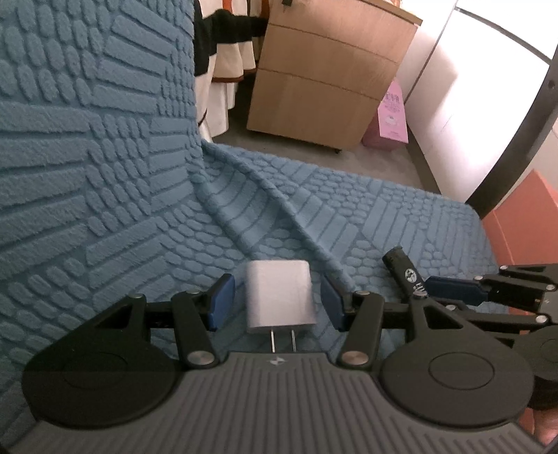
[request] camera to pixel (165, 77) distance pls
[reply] roughly 5.7 inches
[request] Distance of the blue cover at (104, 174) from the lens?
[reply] roughly 4.3 inches
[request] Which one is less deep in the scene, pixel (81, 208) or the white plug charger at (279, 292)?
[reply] pixel (81, 208)
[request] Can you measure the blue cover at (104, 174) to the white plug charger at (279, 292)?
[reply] roughly 4.7 inches
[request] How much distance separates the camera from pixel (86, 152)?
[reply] roughly 3.7 inches
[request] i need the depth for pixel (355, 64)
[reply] roughly 25.4 inches
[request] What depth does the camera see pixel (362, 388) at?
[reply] roughly 1.9 inches
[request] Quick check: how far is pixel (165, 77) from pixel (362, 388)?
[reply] roughly 7.5 inches
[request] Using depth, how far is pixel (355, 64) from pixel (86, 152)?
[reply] roughly 29.9 inches
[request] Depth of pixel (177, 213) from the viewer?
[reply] roughly 7.2 inches
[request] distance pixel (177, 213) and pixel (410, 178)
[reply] roughly 42.1 inches
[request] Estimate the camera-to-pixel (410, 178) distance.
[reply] roughly 40.3 inches
